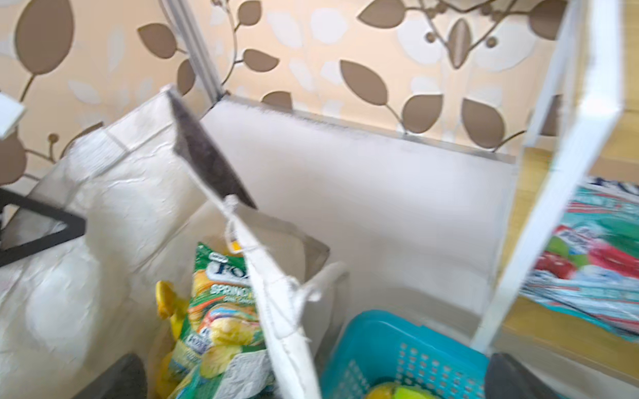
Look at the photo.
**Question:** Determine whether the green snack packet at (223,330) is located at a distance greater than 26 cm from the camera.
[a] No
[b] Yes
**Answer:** [b] Yes

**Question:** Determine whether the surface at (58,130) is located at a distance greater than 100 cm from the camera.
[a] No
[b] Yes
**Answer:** [a] No

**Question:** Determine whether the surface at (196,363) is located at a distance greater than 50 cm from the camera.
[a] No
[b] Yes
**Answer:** [a] No

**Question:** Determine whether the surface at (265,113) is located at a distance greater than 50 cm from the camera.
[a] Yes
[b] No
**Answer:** [a] Yes

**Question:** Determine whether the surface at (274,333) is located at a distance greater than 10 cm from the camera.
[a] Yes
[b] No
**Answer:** [a] Yes

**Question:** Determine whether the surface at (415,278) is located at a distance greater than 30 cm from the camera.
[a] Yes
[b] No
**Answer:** [a] Yes

